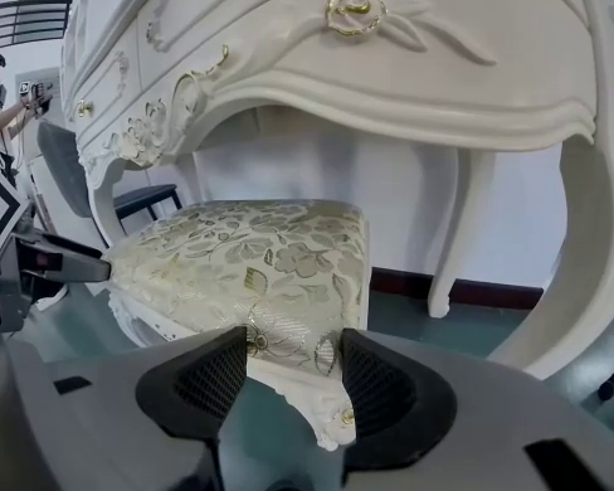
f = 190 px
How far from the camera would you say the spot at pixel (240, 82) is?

96mm.

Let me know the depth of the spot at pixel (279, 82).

87mm.

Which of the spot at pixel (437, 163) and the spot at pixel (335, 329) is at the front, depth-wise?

The spot at pixel (335, 329).

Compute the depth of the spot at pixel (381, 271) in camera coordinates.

637mm.

